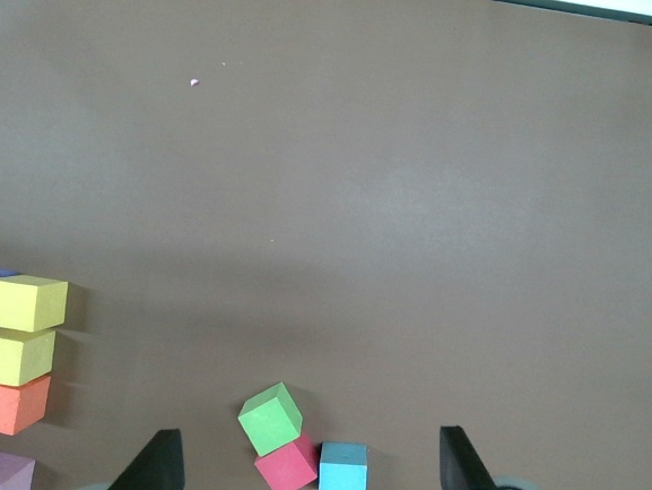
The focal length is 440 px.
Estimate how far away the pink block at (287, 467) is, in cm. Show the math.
Physical size ≈ 7.4 cm
Opposite edges: (266, 480), (316, 451)
Apparent size = √((316 − 266)² + (480 − 451)²) = 58 px
Depth = focal length × physical size ÷ apparent size = 440 × 7.4 ÷ 58 = 56.1 cm
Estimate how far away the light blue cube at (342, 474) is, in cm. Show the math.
Physical size ≈ 6.2 cm
Opposite edges: (319, 473), (366, 476)
Apparent size = √((366 − 319)² + (476 − 473)²) = 47 px
Depth = focal length × physical size ÷ apparent size = 440 × 6.2 ÷ 47 = 58.0 cm
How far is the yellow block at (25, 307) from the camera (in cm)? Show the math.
Physical size ≈ 7.0 cm
Opposite edges: (23, 331), (28, 276)
Apparent size = √((28 − 23)² + (331 − 276)²) = 55 px
Depth = focal length × physical size ÷ apparent size = 440 × 7.0 ÷ 55 = 56.0 cm
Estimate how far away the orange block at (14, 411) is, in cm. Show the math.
Physical size ≈ 6.1 cm
Opposite edges: (12, 387), (17, 432)
Apparent size = √((17 − 12)² + (432 − 387)²) = 45 px
Depth = focal length × physical size ÷ apparent size = 440 × 6.1 ÷ 45 = 59.6 cm
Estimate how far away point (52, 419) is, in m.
0.620
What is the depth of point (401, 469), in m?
0.618
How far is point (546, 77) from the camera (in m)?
0.570
